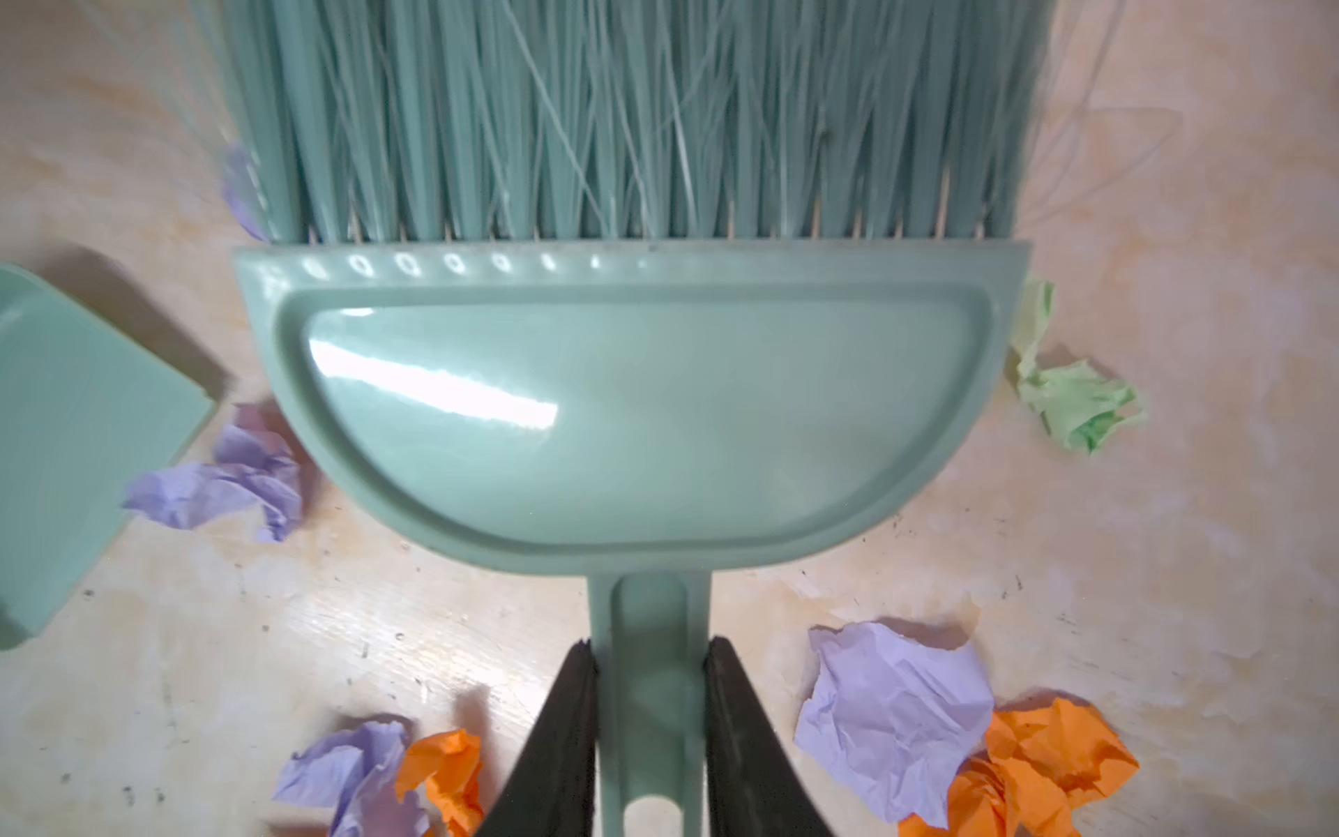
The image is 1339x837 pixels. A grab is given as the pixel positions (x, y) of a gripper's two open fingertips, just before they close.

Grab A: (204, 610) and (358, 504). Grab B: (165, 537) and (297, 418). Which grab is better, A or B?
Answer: B

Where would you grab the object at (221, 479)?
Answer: [[199, 578], [273, 386]]

